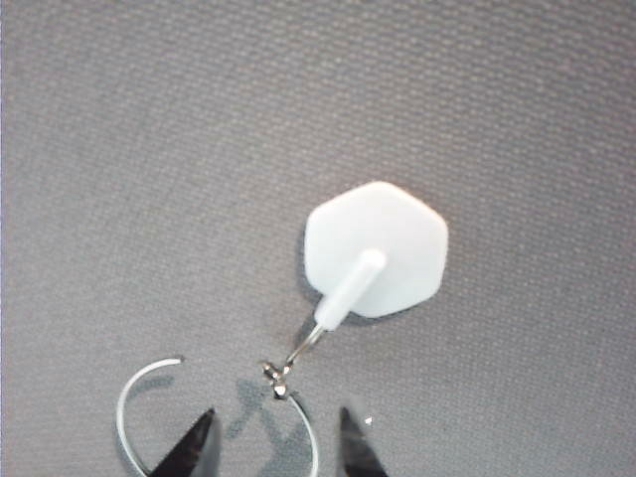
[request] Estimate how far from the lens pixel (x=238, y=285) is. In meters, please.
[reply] 0.105 m
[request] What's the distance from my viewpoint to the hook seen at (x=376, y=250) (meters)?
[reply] 0.095 m
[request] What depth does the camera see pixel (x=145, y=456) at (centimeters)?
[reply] 13.3 cm
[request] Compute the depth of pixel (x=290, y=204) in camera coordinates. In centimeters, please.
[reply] 9.6 cm
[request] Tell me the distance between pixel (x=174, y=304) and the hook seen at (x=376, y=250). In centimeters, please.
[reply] 5.1 cm
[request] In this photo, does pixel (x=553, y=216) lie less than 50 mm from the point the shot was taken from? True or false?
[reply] False
